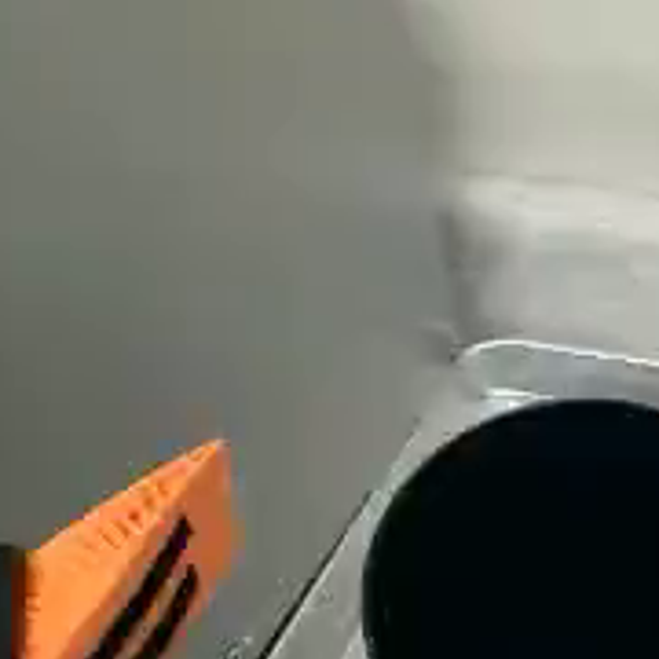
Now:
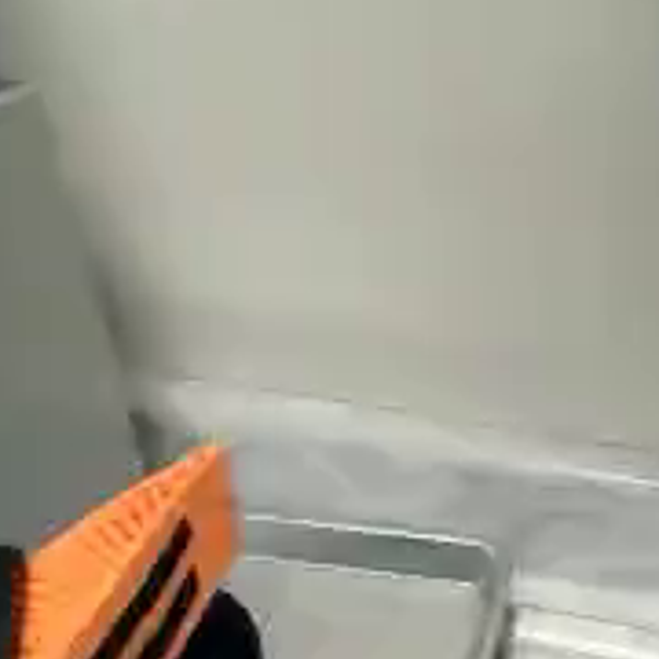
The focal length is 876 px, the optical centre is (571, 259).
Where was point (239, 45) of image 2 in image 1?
out of view
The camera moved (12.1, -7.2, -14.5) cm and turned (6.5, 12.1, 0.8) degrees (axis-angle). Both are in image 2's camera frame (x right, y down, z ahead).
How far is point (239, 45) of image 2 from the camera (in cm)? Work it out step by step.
Match in image 1: out of view, so can't triangulate
Depth by eye ≈ 45.6 cm
